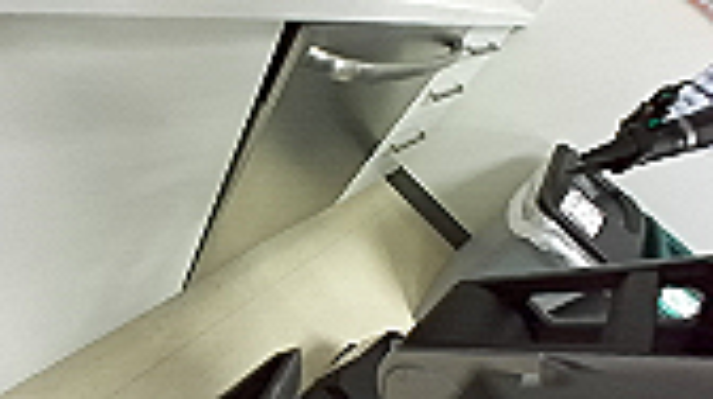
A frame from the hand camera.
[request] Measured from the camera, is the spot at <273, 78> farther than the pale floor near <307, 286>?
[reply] no
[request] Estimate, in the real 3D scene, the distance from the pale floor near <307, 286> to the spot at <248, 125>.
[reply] That's roughly 75.3 cm.
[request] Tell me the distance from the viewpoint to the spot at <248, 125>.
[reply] 60.0 cm or so.
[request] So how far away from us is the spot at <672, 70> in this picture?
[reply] The camera is 114.1 cm from the spot at <672, 70>.
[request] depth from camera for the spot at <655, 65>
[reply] About 116.1 cm.
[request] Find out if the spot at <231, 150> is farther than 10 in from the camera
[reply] yes
